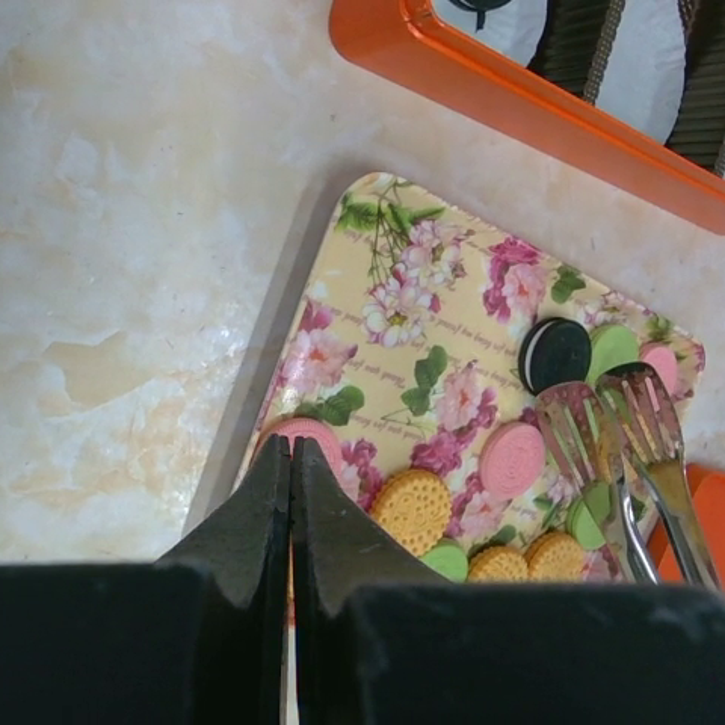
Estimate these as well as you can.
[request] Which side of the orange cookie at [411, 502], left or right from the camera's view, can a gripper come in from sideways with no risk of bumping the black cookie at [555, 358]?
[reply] Left.
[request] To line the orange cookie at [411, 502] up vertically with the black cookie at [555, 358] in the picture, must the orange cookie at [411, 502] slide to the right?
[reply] Yes.
